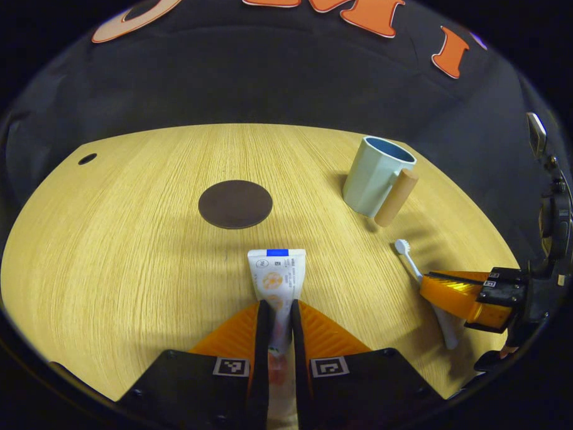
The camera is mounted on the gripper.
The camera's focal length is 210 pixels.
How far is the toothpaste at pixel (278, 280) from me, looking through this camera? Answer in m. No need to be exact. Leave out the unit.
0.13
Estimate how far from the lens the coaster at pixel (235, 203) is. Answer in m. No need to be exact. Leave out the unit.
0.24
Checking: how far is the coaster at pixel (235, 203) from the surface at (427, 266)? Answer in m. No need to be exact. Leave out the unit.
0.27
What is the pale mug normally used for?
It is normally used for holding drinks.
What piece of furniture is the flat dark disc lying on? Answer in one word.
Table
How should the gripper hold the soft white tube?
Gently, without squeezing it hard
Measure the straight-line distance from the toothpaste at pixel (278, 280) to the surface at (372, 332). Answer in m. No need to be exact. Leave out the unit.
0.12
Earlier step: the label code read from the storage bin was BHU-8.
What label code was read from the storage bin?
The label code read from the storage bin was BHU-8.
